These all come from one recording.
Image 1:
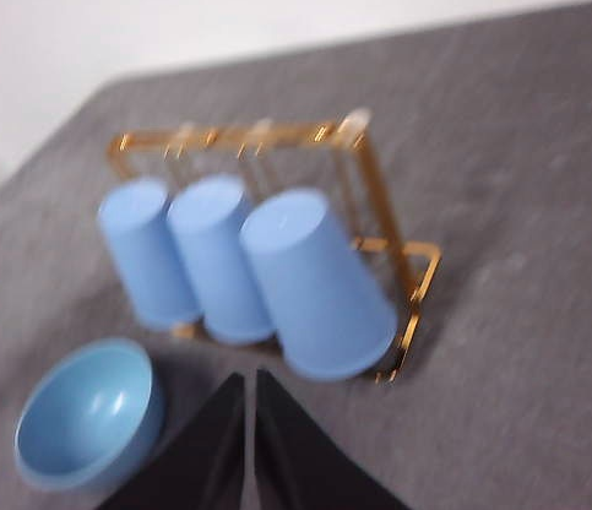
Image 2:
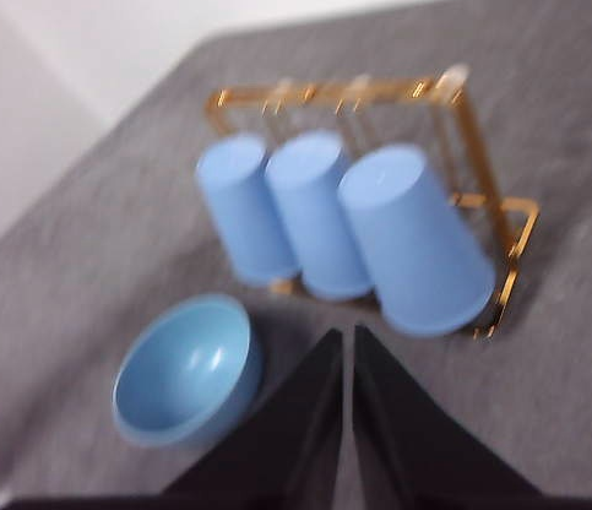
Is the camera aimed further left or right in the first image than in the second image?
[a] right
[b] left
[a] right
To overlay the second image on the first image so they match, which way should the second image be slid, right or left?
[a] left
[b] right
[a] left
